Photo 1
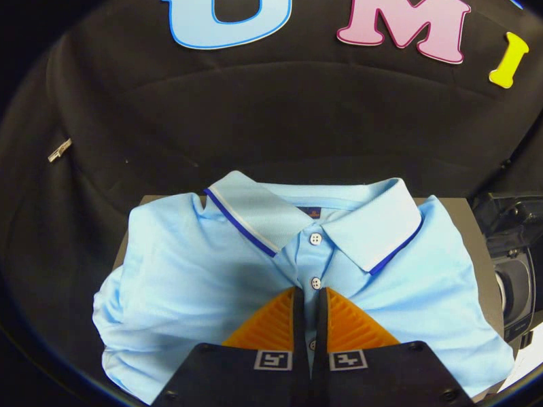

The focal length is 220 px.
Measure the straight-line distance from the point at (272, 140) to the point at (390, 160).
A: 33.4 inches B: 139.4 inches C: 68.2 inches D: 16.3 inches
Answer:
D
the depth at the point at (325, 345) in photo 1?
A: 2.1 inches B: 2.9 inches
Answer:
B
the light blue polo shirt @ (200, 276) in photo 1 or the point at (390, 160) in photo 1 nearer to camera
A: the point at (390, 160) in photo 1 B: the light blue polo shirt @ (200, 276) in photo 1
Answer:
B
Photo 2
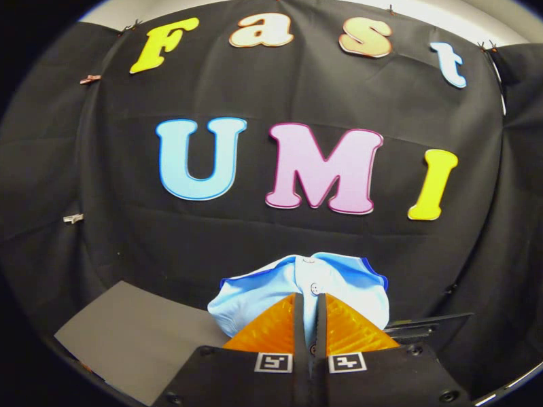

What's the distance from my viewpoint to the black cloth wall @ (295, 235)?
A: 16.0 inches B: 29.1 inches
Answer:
B
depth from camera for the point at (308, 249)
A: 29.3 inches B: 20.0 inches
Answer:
A
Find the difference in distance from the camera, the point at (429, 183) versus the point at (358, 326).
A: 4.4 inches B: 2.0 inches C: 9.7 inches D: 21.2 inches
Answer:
D
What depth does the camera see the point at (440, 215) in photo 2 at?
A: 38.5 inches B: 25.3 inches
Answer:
B
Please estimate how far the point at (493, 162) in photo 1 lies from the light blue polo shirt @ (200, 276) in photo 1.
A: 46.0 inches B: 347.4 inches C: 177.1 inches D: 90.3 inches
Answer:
A
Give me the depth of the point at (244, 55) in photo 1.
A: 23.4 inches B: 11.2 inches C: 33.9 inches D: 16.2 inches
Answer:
D
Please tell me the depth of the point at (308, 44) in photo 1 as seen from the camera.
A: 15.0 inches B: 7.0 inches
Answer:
A
